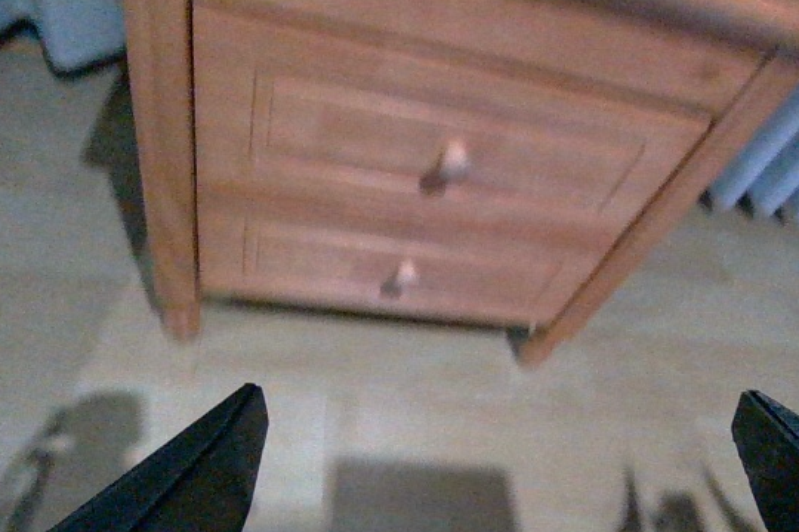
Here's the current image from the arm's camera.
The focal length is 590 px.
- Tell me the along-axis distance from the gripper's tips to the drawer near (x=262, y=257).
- 37.7 centimetres
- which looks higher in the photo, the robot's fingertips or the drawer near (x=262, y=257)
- The drawer near (x=262, y=257)
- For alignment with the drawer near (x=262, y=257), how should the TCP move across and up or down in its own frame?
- Left 16.5 centimetres, down 16.3 centimetres
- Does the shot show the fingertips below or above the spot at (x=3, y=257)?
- Below
